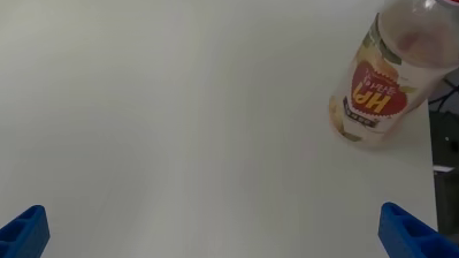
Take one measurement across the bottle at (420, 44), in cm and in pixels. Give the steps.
Physical size ≈ 6.0 cm
Edges: (384, 7), (446, 71)
Apparent size = sqrt((446 - 384)^2 + (71 - 7)^2) = 89 px
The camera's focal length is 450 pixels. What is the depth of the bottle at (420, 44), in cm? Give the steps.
Distance = focal length * physical size / apparent size = 450 * 6.0 / 89 = 30.3 cm
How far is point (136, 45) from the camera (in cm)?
47.0
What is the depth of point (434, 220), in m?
0.39
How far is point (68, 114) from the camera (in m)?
0.43
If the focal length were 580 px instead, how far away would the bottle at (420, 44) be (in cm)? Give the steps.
Distance = focal length * physical size / apparent size = 580 * 6.0 / 89 = 39.1 cm
